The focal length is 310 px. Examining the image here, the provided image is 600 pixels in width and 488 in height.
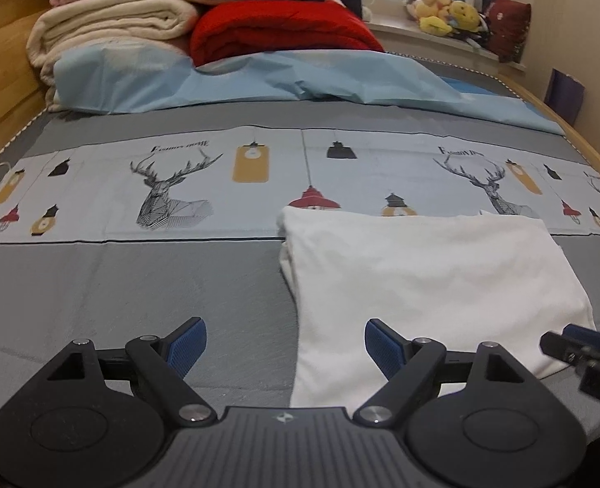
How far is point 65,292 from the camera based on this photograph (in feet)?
1.09

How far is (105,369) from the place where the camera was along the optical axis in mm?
81

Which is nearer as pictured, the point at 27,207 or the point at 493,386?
the point at 493,386

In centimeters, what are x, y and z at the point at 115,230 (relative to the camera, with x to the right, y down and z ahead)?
(-28.4, -2.2, 41.3)

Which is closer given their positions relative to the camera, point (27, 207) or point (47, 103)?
point (27, 207)

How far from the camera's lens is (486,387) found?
0.06 m

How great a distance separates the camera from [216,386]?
0.28 metres

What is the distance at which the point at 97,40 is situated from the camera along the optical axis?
60.2cm

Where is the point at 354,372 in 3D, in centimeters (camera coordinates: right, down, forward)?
(5.5, 12.8, 28.4)

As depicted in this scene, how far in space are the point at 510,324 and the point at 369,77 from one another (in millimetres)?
703

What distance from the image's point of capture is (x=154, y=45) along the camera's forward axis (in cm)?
65.9

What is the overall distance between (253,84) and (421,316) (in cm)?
71.3

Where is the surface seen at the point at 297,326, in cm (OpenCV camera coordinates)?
(-0.2, 9.1, 33.1)

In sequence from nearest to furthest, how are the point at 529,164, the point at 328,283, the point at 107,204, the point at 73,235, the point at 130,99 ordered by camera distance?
1. the point at 328,283
2. the point at 73,235
3. the point at 107,204
4. the point at 529,164
5. the point at 130,99

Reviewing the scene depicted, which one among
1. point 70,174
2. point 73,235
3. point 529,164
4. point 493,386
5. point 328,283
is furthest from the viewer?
point 529,164

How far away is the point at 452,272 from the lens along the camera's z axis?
0.35 meters

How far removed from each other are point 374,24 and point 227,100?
0.87 metres

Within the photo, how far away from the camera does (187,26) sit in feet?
2.25

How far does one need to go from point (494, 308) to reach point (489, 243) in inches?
4.76

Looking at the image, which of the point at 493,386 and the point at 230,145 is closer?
the point at 493,386

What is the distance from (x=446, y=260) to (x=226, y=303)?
278 millimetres

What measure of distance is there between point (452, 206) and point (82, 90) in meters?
0.98

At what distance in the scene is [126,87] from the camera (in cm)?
67.6
